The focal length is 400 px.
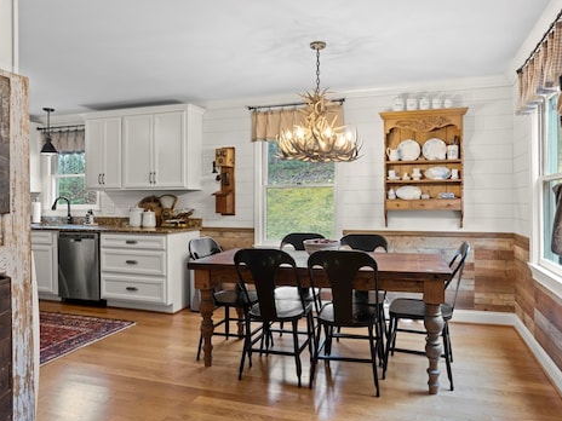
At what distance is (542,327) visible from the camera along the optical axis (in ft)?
9.58

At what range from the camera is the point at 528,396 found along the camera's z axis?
8.13 feet

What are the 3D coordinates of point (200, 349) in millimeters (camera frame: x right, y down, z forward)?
(-627, 1095, 3279)

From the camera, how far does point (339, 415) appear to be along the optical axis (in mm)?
2364

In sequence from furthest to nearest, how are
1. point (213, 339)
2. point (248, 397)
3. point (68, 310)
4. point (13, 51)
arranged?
point (68, 310) → point (213, 339) → point (248, 397) → point (13, 51)

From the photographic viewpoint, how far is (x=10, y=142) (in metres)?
2.02

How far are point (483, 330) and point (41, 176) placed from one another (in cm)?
601

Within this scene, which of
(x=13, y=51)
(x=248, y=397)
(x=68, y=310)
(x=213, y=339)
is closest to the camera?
(x=13, y=51)

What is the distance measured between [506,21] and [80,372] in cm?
396

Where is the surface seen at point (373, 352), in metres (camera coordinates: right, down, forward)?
(0.58, 0.89, 2.50)

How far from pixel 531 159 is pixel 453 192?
89 centimetres

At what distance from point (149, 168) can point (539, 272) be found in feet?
13.8

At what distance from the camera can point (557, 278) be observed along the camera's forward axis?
2.56 meters

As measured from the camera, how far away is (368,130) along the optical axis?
170 inches

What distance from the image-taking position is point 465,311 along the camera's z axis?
401 cm

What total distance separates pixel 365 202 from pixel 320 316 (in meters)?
1.89

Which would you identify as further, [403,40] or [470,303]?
[470,303]

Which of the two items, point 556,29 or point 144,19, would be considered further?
point 144,19

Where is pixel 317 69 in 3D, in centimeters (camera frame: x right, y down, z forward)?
(34, -129, 361)

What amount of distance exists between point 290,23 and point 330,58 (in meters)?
0.76

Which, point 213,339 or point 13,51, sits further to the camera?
point 213,339

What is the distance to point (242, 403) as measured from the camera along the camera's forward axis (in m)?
2.56

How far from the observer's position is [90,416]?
97.8 inches
